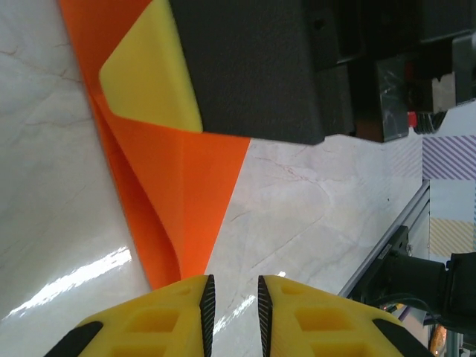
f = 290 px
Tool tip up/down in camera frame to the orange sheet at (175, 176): up
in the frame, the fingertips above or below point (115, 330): above
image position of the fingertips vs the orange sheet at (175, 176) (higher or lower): lower
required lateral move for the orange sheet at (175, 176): left
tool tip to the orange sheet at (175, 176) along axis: 58 mm
